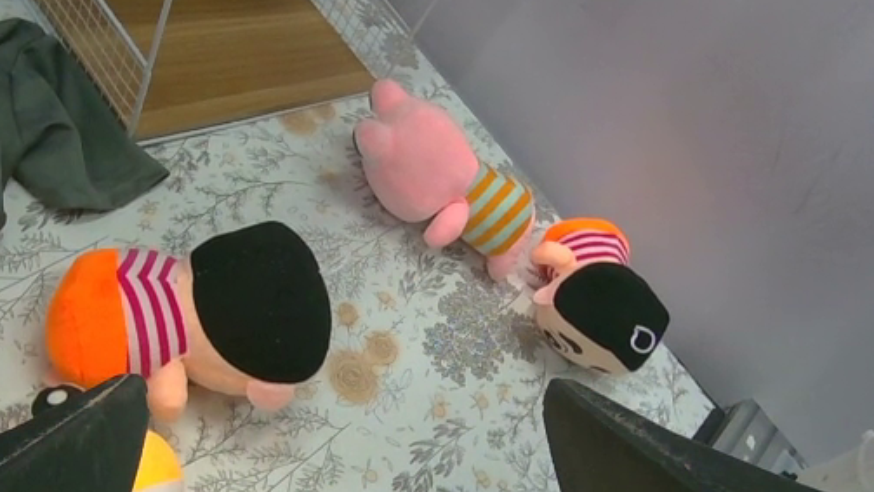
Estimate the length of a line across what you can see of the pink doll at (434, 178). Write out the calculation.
Real size ≈ 18.2 cm
Opposite edges: (371, 119), (517, 256)
Apparent size = sqrt((517 - 371)^2 + (256 - 119)^2) = 200 px
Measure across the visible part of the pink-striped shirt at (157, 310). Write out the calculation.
Real size ≈ 3.1 cm
Opposite edges: (125, 314), (179, 309)
Apparent size = sqrt((179 - 125)^2 + (314 - 309)^2) = 54 px
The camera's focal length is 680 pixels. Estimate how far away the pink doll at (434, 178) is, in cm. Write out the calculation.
Depth = focal length * real size / apparent size = 680 * 18.2 / 200 = 61.9 cm
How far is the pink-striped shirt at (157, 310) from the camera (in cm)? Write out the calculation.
Depth = focal length * real size / apparent size = 680 * 3.1 / 54 = 39.0 cm
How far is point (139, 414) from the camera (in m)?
0.148
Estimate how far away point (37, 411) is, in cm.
35.4
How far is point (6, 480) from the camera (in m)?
0.090
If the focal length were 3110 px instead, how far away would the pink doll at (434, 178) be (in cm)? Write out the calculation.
Depth = focal length * real size / apparent size = 3110 * 18.2 / 200 = 283.0 cm
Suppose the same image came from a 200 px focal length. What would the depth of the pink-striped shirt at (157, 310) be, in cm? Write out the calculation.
Depth = focal length * real size / apparent size = 200 * 3.1 / 54 = 11.5 cm
